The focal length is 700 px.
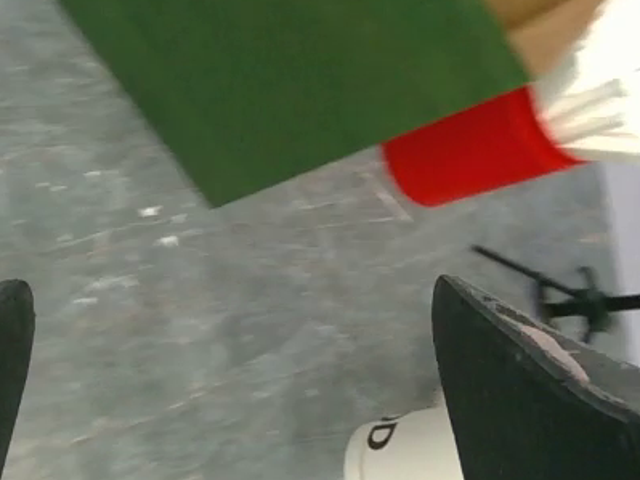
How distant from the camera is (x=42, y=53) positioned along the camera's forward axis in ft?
1.43

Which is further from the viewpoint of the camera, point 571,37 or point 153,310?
point 153,310

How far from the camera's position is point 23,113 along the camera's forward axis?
421mm

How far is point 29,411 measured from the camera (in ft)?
1.29

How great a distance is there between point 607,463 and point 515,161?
0.49m

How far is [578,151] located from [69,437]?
403 mm

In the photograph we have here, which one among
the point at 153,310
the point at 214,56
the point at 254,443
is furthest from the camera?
the point at 254,443

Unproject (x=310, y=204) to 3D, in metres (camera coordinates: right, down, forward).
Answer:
(-0.010, -0.029, 0.562)

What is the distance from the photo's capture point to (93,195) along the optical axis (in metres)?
0.44

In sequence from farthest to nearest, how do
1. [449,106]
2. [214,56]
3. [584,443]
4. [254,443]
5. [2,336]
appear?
[254,443]
[214,56]
[449,106]
[2,336]
[584,443]

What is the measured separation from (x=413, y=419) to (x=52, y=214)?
0.25 metres

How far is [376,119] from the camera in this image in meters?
0.36

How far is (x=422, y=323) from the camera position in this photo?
620mm

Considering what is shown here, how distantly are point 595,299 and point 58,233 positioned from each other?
0.49 metres

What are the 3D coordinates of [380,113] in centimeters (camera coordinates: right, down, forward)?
(3.0, -6.4, 35.4)

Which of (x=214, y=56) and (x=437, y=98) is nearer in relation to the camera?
(x=437, y=98)

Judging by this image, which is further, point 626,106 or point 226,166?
point 626,106

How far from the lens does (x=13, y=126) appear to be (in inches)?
16.37

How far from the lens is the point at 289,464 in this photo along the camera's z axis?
0.51 metres

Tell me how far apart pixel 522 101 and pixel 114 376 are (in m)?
0.35

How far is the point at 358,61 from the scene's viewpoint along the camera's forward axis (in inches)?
13.39

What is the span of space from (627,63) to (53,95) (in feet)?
1.30

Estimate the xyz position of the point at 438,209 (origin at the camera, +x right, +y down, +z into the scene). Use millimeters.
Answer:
(108, -29, 663)
